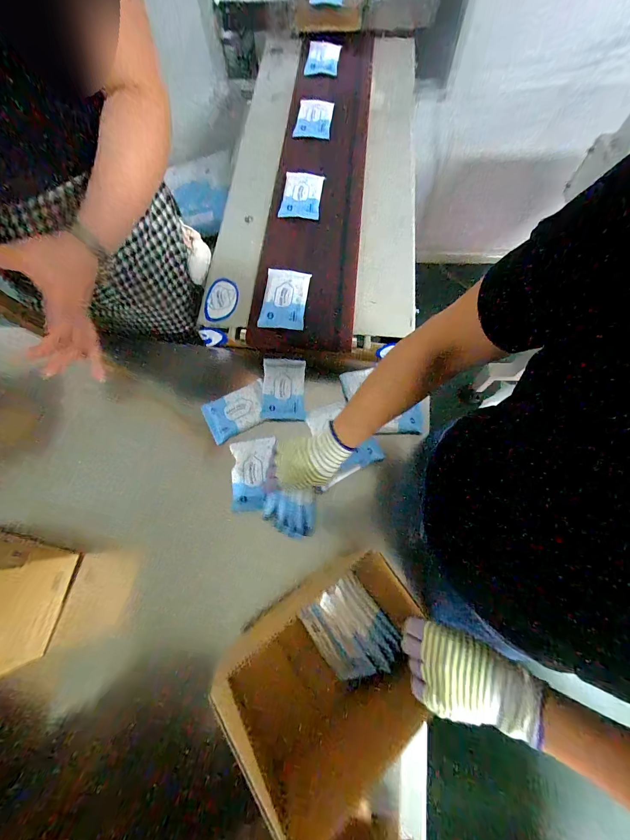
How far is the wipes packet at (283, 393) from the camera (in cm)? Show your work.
Edges: (283, 358), (283, 421)
Actual size ≈ 12.6 cm
Size in pixels = 421 - 358 = 63 px
Focal length ≈ 330 px
Depth = focal length · actual size / size in pixels = 330 · 12.6 / 63 = 66.0 cm
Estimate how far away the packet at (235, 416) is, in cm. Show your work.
Edges: (202, 414), (262, 386)
Actual size ≈ 13.1 cm
Size in pixels = √((262 - 202)² + (414 - 386)²) = 66 px
Depth = focal length · actual size / size in pixels = 330 · 13.1 / 66 = 65.5 cm
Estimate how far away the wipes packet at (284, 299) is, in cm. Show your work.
Edges: (288, 270), (279, 329)
Actual size ≈ 11.6 cm
Size in pixels = √((288 - 279)² + (329 - 270)²) = 60 px
Depth = focal length · actual size / size in pixels = 330 · 11.6 / 60 = 63.8 cm
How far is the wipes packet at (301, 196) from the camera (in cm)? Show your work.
Edges: (304, 172), (298, 218)
Actual size ≈ 10.6 cm
Size in pixels = √((304 - 298)² + (218 - 172)²) = 46 px
Depth = focal length · actual size / size in pixels = 330 · 10.6 / 46 = 76.0 cm
